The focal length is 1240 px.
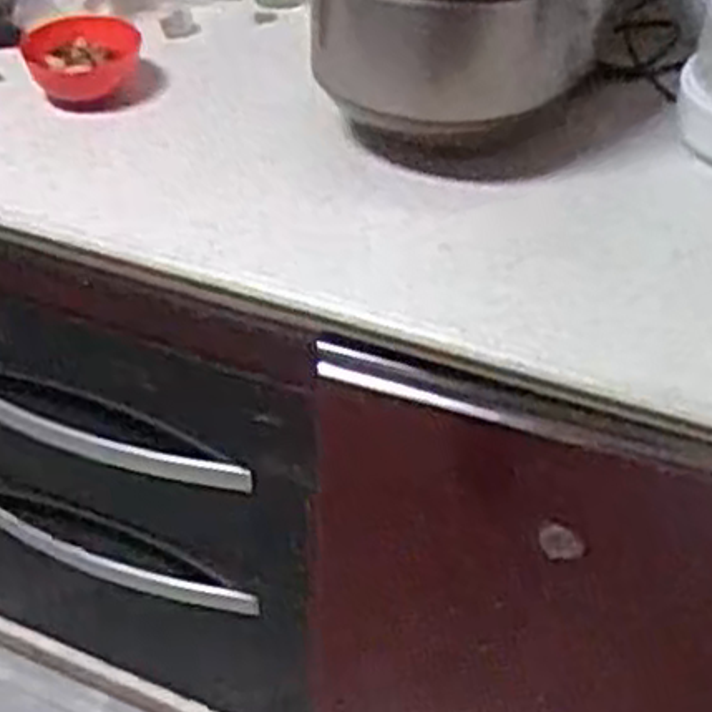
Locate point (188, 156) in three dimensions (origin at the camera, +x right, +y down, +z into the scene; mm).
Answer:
(-159, -188, 1166)

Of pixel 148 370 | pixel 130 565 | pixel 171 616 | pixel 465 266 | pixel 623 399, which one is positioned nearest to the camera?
pixel 623 399

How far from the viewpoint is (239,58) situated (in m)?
1.298

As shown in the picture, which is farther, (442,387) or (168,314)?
(168,314)

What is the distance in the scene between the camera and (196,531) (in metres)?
1.296

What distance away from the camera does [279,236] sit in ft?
3.642

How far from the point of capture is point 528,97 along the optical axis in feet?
3.964

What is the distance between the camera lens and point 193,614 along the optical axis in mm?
1525

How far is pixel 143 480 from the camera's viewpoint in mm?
1270

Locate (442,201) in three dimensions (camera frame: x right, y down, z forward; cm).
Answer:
(7.6, -13.7, 111.8)

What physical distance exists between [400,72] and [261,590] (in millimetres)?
562

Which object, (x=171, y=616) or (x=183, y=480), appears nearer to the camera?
(x=183, y=480)

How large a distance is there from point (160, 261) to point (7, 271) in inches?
8.04

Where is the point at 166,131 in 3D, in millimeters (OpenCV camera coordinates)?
(-183, -216, 1194)

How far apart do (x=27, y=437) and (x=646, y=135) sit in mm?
695

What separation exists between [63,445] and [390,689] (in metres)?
0.502

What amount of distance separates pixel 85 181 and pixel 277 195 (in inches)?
6.99

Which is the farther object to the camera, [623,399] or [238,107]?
[238,107]

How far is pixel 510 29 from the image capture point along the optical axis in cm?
109.1

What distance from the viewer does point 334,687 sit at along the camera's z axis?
4.848 feet

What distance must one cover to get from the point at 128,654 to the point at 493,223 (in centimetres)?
79.7

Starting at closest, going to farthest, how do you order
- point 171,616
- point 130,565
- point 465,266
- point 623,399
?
point 623,399
point 465,266
point 130,565
point 171,616

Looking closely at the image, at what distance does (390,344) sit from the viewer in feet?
3.307
